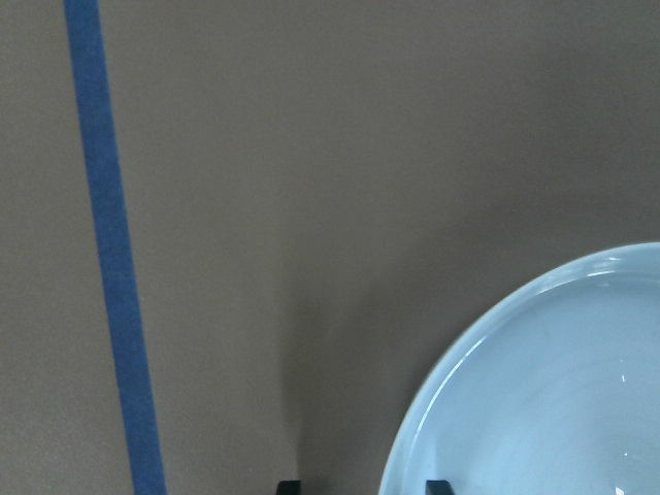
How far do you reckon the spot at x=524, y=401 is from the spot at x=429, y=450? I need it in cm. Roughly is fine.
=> 4 centimetres
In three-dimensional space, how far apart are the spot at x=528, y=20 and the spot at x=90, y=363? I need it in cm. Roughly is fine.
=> 19 centimetres
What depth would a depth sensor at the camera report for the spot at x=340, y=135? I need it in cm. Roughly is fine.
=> 16 centimetres
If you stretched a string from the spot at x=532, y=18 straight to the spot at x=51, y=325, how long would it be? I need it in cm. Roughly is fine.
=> 19 centimetres
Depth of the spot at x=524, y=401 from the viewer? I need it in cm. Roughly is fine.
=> 17 centimetres
